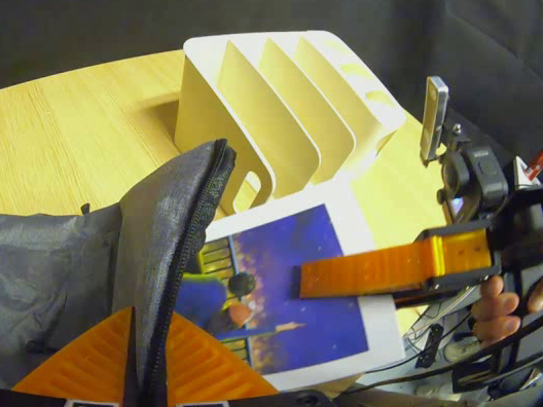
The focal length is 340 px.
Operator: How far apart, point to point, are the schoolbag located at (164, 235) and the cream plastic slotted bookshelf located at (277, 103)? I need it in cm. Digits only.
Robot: 36.5
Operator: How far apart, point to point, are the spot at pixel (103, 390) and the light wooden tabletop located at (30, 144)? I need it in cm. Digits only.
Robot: 50.6
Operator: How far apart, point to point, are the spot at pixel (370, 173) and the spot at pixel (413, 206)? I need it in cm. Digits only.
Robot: 12.1
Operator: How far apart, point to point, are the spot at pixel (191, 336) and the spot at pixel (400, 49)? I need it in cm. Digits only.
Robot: 128.8
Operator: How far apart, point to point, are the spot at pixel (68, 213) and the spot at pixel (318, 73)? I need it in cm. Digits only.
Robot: 49.7
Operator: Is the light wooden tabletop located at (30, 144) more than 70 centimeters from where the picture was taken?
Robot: no
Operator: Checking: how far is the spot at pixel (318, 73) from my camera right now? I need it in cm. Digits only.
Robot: 55.9
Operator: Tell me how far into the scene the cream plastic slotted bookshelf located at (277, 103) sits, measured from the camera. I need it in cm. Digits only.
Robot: 43.9
